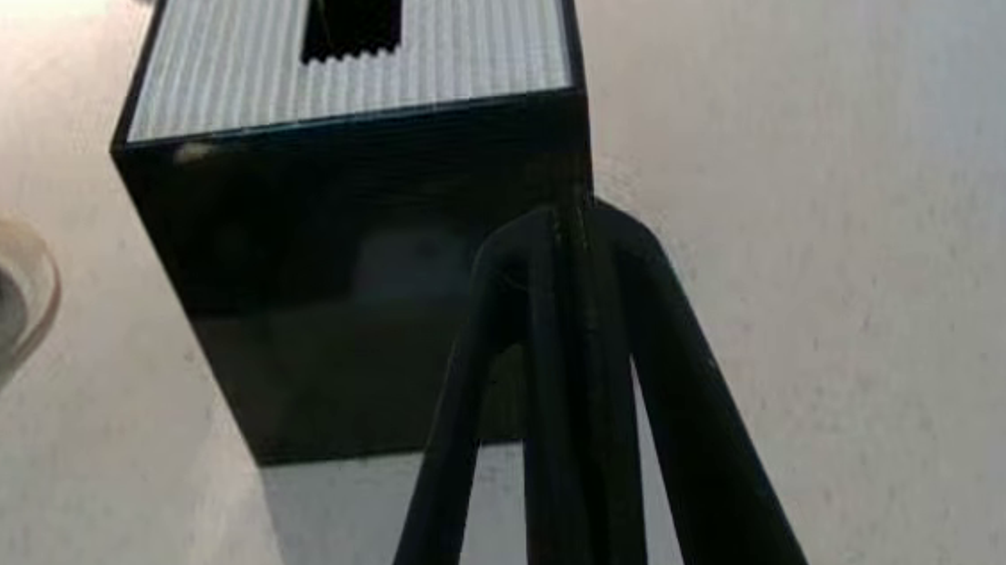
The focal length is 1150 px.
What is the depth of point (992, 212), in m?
0.47
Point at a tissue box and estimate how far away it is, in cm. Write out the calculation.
Location: (355, 141)
Endpoints: (138, 210), (589, 139)
Size in pixels = √((589 - 138)² + (210 - 139)²) = 457 px
Real size ≈ 12.6 cm
Distance from the camera = focal length × real size / size in pixels = 1150 × 12.6 / 457 = 31.7 cm
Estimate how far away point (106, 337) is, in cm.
48.3
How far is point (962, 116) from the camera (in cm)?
51.1
